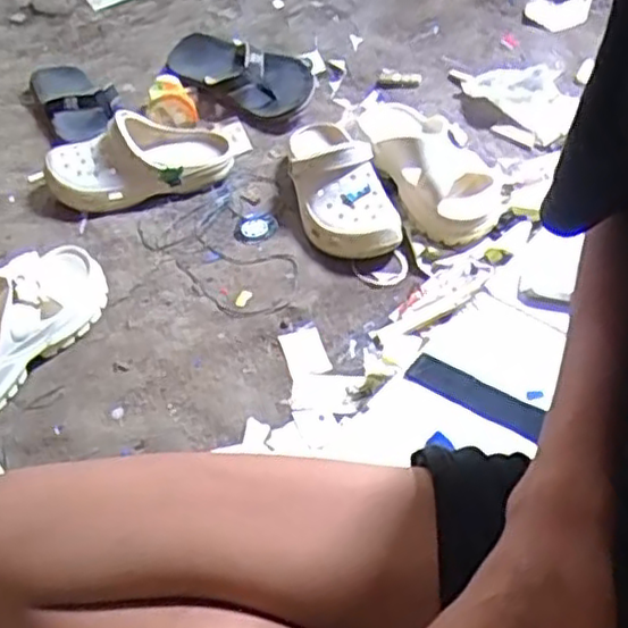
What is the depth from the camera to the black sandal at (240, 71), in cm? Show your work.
Opposite edges: (168, 56), (310, 97)
Physical size across the line of sight ~ 21.5 cm
Size in pixels = sqrt((310 - 168)**2 + (97 - 56)**2) = 148 px
Focal length ~ 790 px
Distance = focal length * physical size / size in pixels = 790 * 21.5 / 148 = 114.8 cm
